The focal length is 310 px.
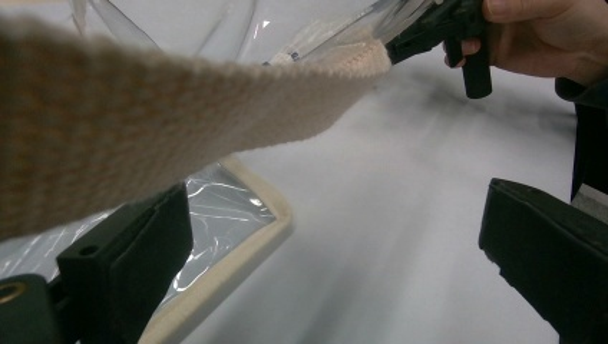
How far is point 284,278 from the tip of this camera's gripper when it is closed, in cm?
6.7

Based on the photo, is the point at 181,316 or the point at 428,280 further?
the point at 428,280

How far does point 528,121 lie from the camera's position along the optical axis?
0.327 meters

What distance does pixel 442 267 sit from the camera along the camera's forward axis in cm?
18.0

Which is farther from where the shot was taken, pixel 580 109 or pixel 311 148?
pixel 580 109

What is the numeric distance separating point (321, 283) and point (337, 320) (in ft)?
0.064

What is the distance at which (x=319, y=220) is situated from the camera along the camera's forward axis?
0.615 feet

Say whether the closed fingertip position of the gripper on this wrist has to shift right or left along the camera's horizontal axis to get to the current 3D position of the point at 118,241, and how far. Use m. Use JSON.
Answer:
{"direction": "left", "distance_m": 0.047}

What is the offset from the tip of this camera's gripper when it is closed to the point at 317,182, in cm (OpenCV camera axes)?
(-0.1, -0.1, 9.5)

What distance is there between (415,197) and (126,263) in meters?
0.191

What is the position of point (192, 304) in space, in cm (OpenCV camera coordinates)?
(-4.7, 5.6, 13.1)

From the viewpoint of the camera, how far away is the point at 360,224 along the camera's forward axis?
19.1 cm

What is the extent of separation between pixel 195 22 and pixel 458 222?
1.110 feet

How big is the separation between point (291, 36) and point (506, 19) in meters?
0.220

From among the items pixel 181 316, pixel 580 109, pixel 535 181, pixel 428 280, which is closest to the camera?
pixel 181 316

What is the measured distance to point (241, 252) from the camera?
0.153 meters

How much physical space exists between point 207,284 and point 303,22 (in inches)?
14.71

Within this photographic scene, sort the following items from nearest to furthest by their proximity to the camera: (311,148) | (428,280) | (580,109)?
1. (428,280)
2. (311,148)
3. (580,109)

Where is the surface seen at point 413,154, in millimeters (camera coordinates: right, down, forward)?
(88, -15, 250)

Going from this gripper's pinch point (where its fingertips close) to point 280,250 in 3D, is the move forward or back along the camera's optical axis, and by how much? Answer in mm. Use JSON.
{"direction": "forward", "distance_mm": 55}

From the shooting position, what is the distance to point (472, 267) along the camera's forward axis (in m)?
0.184

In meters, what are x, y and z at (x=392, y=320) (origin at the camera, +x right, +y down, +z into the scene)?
(0.043, 0.073, 0.153)

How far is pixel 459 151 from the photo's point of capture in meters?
0.265

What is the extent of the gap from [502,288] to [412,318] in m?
0.064

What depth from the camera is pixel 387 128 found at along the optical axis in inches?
10.57

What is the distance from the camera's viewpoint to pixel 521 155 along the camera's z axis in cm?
27.8
